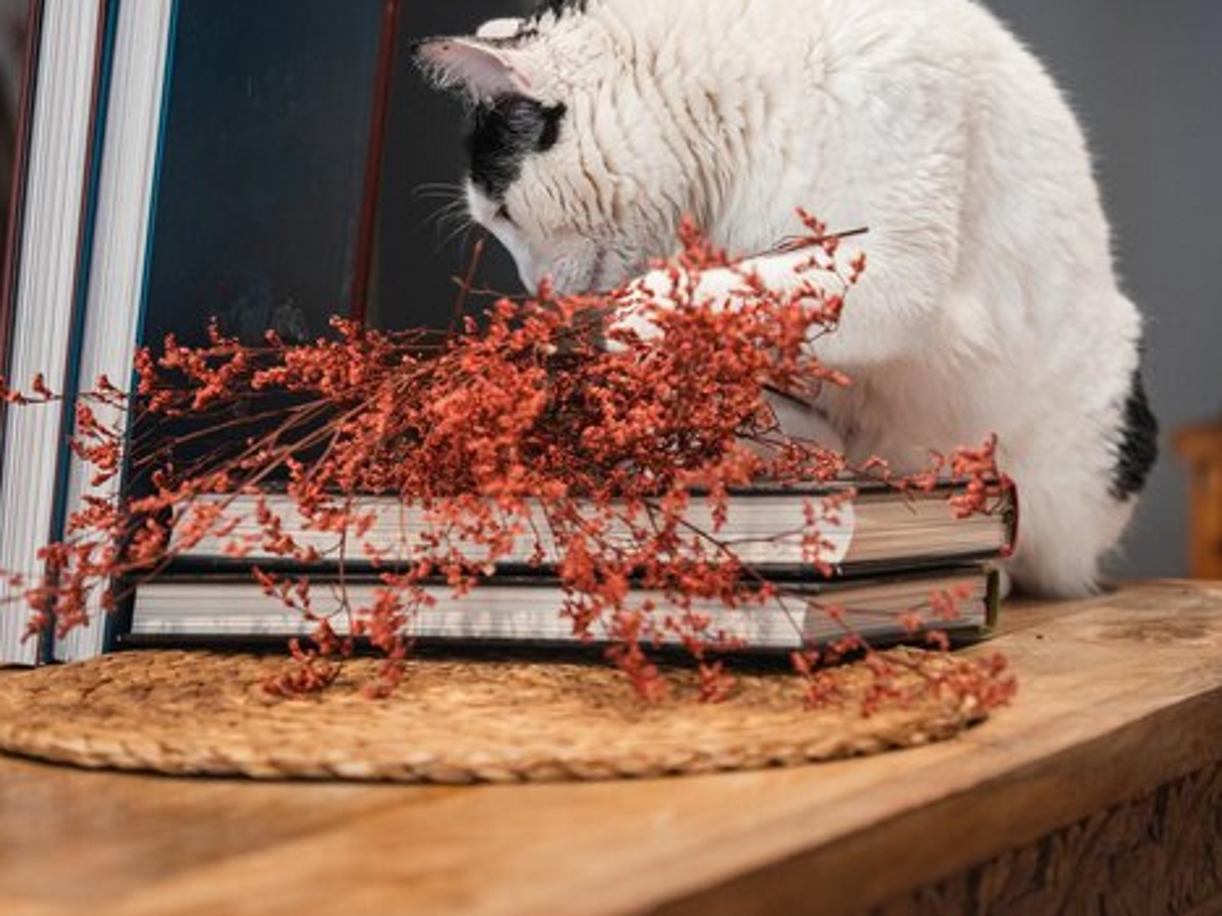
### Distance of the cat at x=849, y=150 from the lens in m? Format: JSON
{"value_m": 1.31}

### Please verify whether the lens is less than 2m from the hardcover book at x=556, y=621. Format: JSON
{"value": true}

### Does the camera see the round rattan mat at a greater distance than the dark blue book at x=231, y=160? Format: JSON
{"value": false}

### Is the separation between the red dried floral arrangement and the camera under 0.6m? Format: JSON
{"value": false}

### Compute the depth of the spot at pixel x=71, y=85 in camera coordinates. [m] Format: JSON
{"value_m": 1.27}

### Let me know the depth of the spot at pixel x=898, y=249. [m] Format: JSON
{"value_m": 1.29}

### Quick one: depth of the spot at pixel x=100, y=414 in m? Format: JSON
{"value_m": 1.26}

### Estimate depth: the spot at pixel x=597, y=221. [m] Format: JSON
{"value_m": 1.39}

